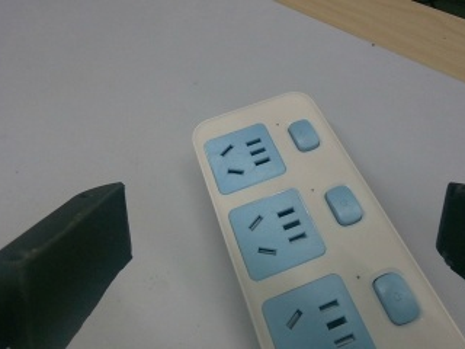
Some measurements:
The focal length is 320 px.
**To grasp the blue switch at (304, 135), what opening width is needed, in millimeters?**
12 millimeters

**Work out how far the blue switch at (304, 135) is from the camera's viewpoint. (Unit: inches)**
6.3 inches

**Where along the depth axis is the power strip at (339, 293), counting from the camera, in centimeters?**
12.2 centimeters

